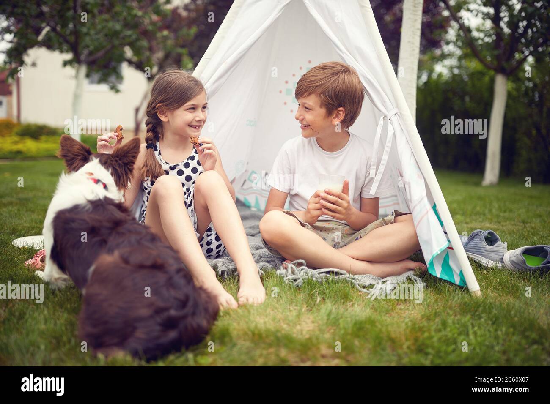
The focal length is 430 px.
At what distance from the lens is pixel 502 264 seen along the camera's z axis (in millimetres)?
2740

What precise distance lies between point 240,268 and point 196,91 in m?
1.13

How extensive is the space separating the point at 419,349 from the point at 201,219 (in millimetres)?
1425

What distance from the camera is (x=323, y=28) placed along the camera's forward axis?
271cm

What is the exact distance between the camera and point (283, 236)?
243cm

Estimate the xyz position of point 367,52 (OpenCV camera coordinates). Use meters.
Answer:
(0.55, -0.90, 2.57)

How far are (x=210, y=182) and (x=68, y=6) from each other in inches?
252

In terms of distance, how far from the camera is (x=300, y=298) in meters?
2.17

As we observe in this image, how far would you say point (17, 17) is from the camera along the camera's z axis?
22.8 ft

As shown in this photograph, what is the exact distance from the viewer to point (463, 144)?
10016 millimetres

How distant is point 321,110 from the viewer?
2688 mm

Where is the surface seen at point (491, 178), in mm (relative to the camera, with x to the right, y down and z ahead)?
(3980, -432, 7895)

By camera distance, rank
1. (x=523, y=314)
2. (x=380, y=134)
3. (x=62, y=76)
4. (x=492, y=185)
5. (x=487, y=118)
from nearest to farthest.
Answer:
(x=523, y=314) → (x=380, y=134) → (x=492, y=185) → (x=487, y=118) → (x=62, y=76)

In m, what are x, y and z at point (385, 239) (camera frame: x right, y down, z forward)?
(0.65, 0.22, 2.51)

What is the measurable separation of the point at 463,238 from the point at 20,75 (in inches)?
228

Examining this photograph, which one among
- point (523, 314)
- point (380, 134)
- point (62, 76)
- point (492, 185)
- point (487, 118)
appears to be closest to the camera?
point (523, 314)

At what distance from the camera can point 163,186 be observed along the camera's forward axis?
2268 millimetres

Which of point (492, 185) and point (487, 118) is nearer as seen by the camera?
point (492, 185)

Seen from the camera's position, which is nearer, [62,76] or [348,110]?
[348,110]

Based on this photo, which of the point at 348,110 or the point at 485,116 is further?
the point at 485,116

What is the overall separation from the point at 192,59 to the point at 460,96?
7.38m

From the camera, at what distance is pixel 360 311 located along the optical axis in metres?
2.01

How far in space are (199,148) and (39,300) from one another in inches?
47.1
